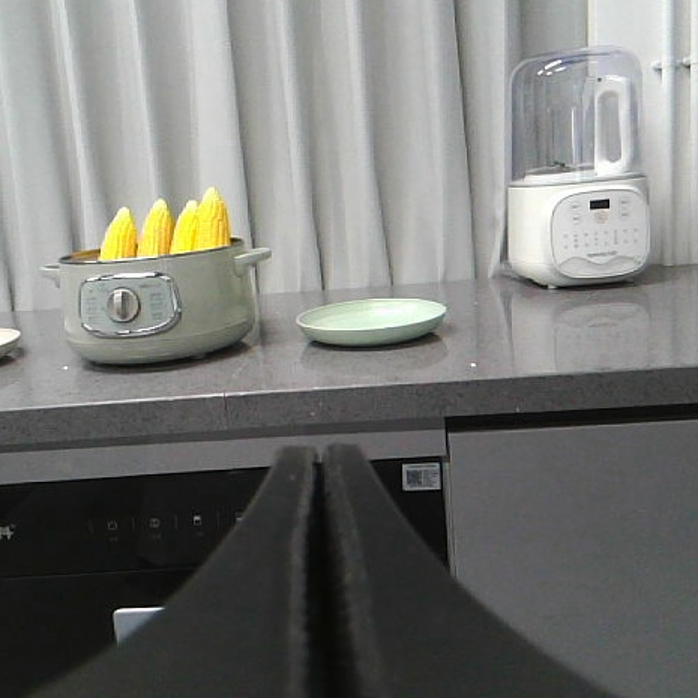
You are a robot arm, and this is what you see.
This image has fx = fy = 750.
For the white blender near x=577, y=174, the width is 22.5cm.
A ruler laid along the white blender near x=577, y=174 would read about 36.2cm.
